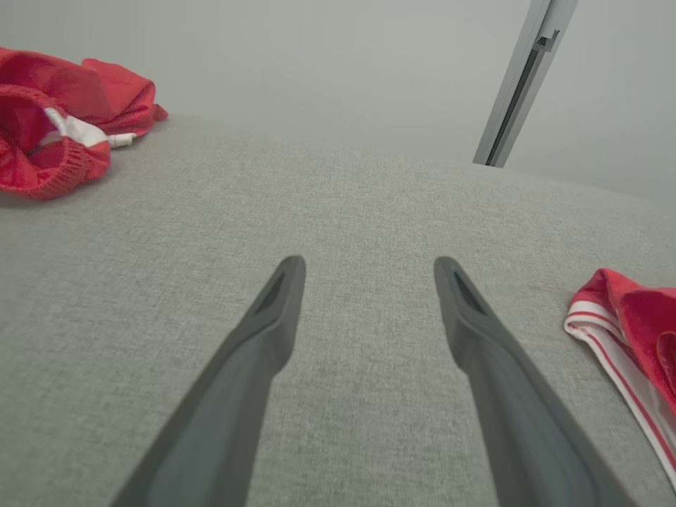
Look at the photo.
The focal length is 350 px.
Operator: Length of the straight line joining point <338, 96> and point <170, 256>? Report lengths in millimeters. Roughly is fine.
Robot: about 522 millimeters
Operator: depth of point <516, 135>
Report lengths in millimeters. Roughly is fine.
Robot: about 640 millimeters
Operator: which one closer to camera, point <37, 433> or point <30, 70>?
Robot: point <37, 433>
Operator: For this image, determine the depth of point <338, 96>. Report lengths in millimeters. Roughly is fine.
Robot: about 636 millimeters
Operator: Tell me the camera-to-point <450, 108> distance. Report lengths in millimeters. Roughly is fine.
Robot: about 620 millimeters
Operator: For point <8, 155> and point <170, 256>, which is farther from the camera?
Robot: point <8, 155>
